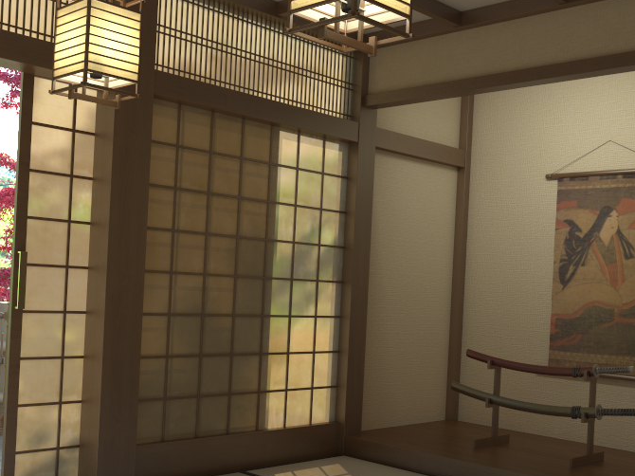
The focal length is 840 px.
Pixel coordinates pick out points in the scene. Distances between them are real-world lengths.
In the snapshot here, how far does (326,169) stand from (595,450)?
8.95ft

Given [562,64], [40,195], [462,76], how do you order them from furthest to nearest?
1. [462,76]
2. [562,64]
3. [40,195]

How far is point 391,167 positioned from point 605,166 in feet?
5.06

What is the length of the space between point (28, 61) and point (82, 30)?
1.54 meters

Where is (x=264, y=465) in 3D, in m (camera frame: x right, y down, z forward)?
(-0.34, 1.49, 5.42)

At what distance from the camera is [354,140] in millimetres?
6030

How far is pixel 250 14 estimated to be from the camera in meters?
5.42

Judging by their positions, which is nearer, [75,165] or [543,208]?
[75,165]

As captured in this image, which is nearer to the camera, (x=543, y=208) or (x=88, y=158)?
(x=88, y=158)

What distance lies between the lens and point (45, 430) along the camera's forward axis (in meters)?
4.43

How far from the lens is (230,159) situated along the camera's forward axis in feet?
17.4

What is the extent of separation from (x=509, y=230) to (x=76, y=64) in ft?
15.2

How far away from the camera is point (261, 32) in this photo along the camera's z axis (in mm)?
5480

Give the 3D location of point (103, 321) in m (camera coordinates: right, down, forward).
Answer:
(-1.16, 0.45, 4.49)

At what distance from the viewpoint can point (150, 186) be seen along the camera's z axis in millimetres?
4833

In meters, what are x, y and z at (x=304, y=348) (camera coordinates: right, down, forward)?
(-0.09, 0.76, 5.77)

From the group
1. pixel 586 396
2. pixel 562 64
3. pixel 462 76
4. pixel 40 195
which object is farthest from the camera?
pixel 586 396

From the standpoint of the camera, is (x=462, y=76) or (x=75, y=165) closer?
(x=75, y=165)

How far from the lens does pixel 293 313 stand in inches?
224

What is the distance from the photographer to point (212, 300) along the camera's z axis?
17.0 feet

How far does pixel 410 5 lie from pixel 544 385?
4.91 m

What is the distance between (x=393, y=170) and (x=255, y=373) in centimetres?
199

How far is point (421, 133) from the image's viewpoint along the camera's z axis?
6.73 m
